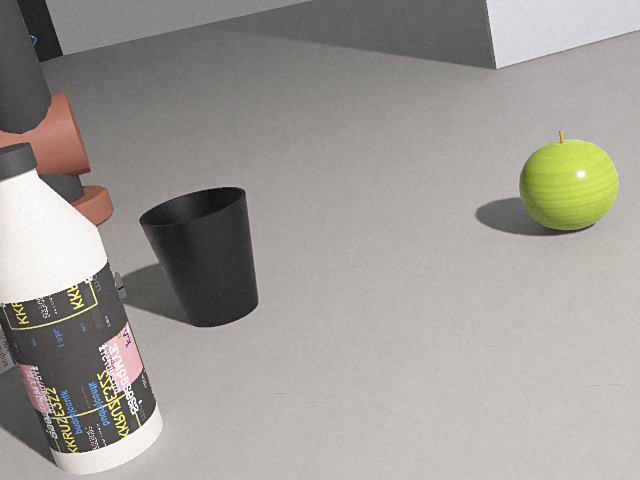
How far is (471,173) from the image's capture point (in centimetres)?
86.2

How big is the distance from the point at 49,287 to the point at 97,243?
39mm

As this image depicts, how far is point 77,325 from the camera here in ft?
1.470

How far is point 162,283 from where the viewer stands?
75.8cm

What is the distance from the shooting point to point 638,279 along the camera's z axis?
1.795 ft

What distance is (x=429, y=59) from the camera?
5.518 ft

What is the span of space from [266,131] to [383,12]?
6.064 feet

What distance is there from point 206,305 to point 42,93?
472mm

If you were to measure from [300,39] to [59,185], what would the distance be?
1.900 meters

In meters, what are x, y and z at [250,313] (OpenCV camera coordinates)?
(-0.056, 0.059, 0.644)

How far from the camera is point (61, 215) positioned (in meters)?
0.447

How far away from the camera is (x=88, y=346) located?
45.3 cm

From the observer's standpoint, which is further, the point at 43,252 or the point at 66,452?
the point at 66,452

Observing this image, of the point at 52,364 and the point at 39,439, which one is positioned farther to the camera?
the point at 39,439

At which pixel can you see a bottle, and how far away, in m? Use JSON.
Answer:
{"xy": [69, 326], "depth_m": 0.446}

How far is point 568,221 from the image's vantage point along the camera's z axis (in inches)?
24.75

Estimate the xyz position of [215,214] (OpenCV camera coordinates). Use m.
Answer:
(-0.078, -0.019, 0.597)

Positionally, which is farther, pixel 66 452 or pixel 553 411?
pixel 66 452
